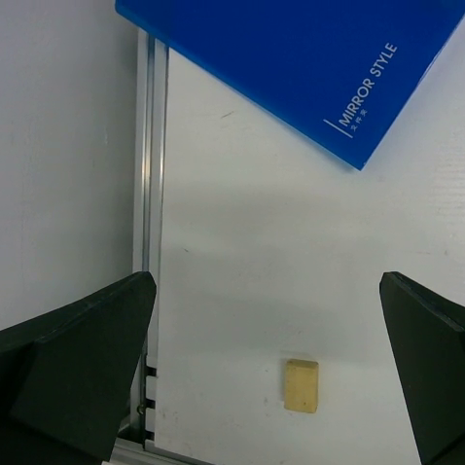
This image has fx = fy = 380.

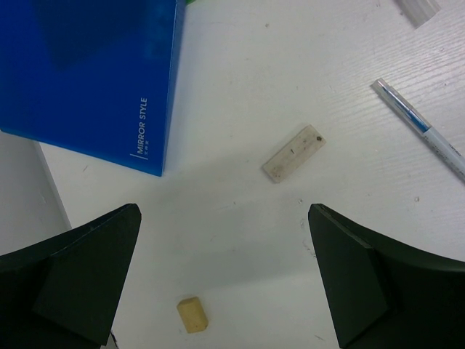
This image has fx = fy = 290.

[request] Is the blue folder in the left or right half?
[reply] left
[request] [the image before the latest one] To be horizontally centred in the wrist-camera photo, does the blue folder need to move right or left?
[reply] left
